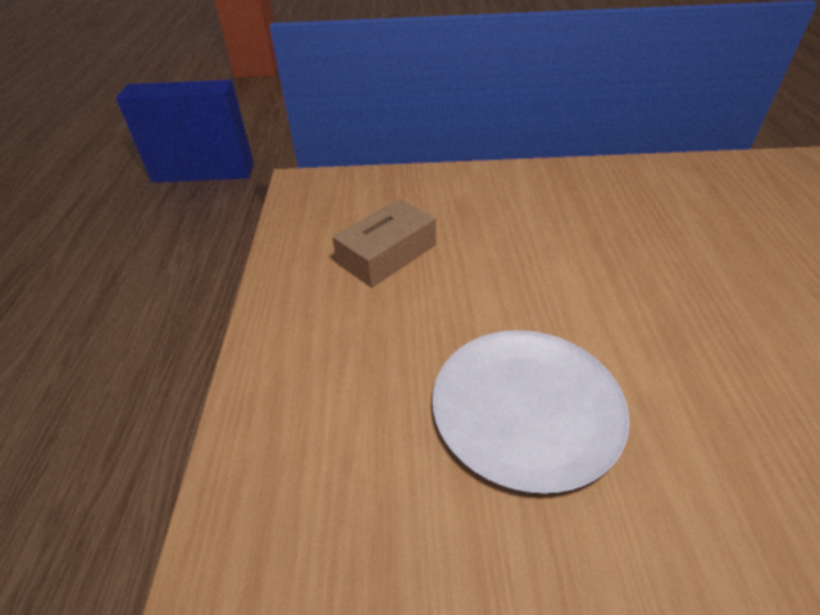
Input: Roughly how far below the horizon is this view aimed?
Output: about 45 degrees
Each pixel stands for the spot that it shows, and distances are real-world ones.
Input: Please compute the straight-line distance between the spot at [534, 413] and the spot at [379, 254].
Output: about 290 millimeters
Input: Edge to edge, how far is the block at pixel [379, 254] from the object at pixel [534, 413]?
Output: about 171 millimeters
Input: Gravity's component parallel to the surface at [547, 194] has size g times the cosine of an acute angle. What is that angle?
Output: about 90 degrees
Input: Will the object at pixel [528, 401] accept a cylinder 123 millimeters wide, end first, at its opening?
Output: yes
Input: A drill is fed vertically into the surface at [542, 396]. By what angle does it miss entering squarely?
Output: about 0 degrees
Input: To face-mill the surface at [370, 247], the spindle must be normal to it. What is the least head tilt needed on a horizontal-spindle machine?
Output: about 90 degrees
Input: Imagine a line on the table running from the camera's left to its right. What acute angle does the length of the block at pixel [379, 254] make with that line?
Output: about 45 degrees
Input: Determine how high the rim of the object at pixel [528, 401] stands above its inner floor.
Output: about 14 millimeters
